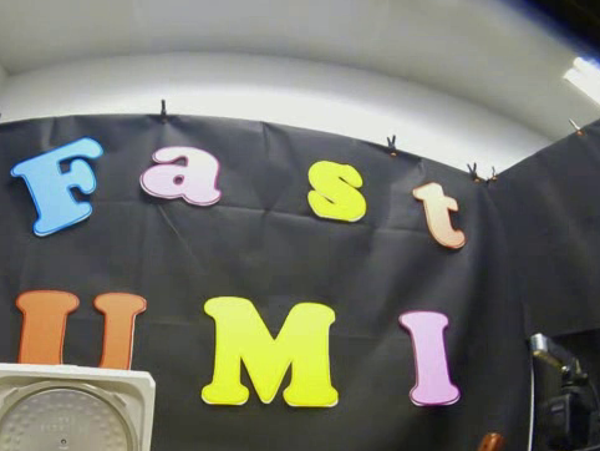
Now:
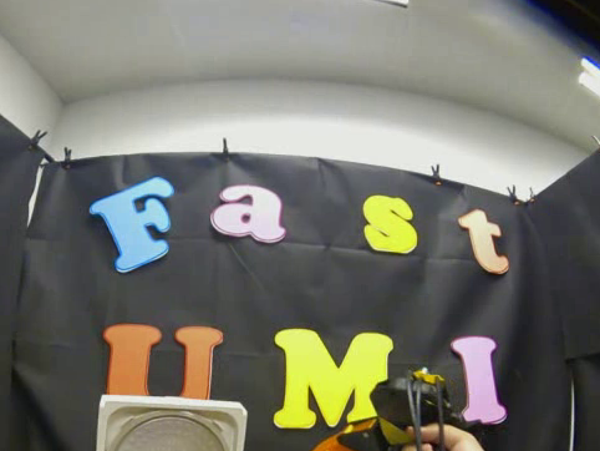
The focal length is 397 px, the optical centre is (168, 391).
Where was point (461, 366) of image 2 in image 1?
[409, 342]
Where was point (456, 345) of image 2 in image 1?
[404, 320]
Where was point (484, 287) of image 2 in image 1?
[438, 261]
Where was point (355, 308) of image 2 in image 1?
[294, 276]
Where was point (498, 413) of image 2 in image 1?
[450, 393]
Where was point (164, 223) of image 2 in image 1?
[90, 185]
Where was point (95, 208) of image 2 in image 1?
[17, 170]
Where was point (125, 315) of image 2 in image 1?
[40, 281]
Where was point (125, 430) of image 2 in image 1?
[8, 404]
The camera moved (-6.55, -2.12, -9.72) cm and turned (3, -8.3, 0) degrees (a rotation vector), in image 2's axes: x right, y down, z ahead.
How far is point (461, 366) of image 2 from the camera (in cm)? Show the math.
Match in image 1: (409, 342)
Lens distortion: too large to triangulate
Depth by eye ~ 88.6 cm
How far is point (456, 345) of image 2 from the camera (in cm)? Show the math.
Match in image 1: (404, 320)
Lens distortion: too large to triangulate
Depth by eye ~ 89.7 cm
